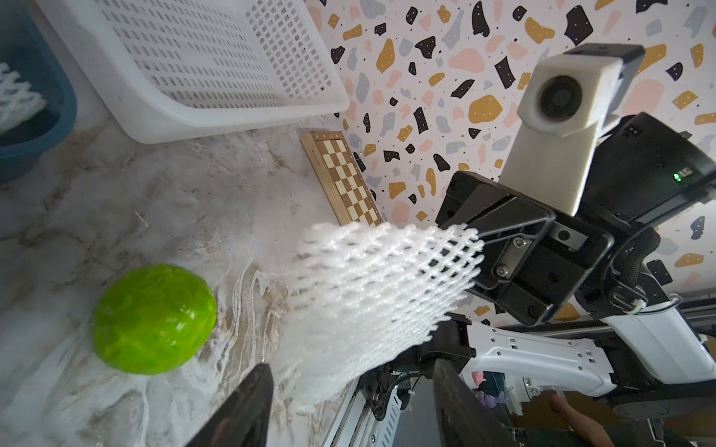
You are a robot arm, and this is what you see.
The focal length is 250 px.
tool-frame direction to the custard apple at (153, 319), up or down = down
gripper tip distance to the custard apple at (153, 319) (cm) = 14
